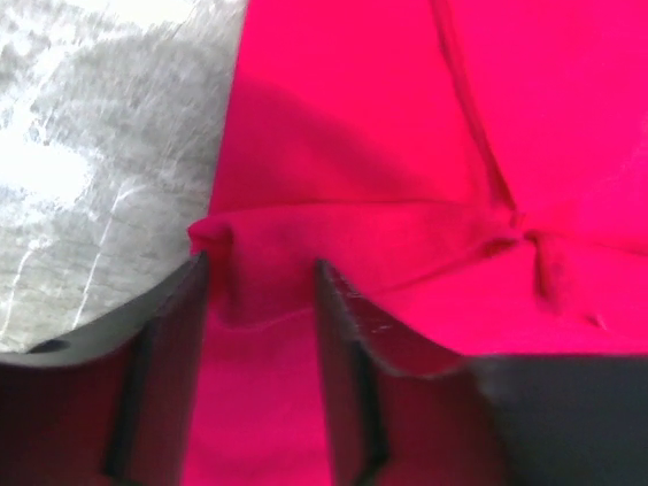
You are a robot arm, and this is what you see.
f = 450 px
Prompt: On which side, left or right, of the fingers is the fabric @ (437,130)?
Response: To line up with the fabric, the gripper must shift right.

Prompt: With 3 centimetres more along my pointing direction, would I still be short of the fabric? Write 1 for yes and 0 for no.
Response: 1

